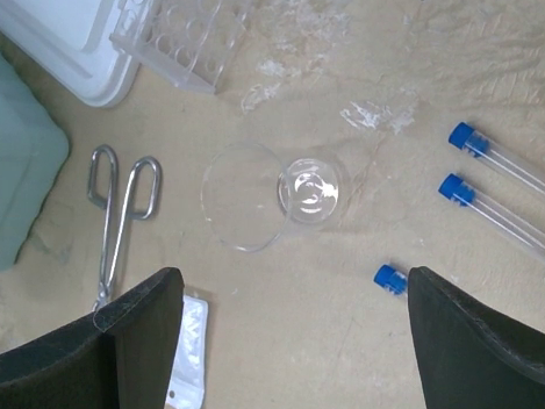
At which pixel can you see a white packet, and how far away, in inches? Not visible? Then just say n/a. (193, 357), 15.0 in
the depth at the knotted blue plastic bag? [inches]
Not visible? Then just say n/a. n/a
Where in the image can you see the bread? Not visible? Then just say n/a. n/a
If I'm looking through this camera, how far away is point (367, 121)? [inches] About 11.7 in.
